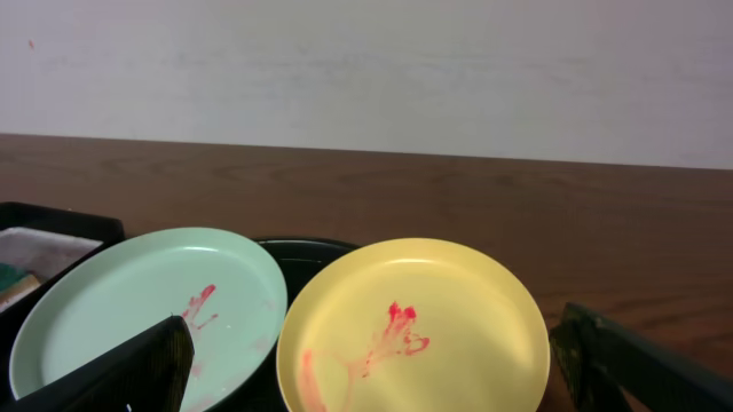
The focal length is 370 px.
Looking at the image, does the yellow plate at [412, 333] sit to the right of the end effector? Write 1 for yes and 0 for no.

1

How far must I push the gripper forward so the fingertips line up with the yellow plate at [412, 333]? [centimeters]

14.4 centimeters

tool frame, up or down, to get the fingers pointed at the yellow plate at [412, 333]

down

